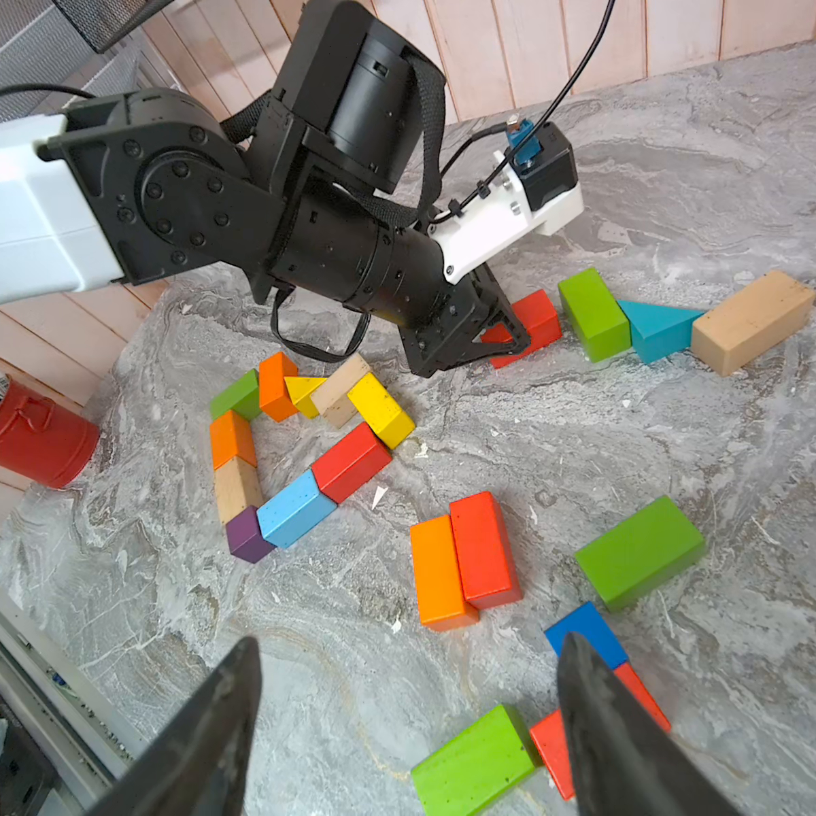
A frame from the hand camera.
- Range to the red block located at x=359, y=457 (millimetres)? A rough figure will do. Digits only.
= 362
- Give an estimate of the overall length of the green block located at x=653, y=545. I need it in millimetres. A rough figure will do. Digits only.
= 61
- Camera distance of the green block located at x=653, y=545 (millimetres)? A rough figure will do. Digits only.
= 246
- The purple cube located at x=250, y=548 and the tan block located at x=762, y=313: which is further from the camera?
= purple cube
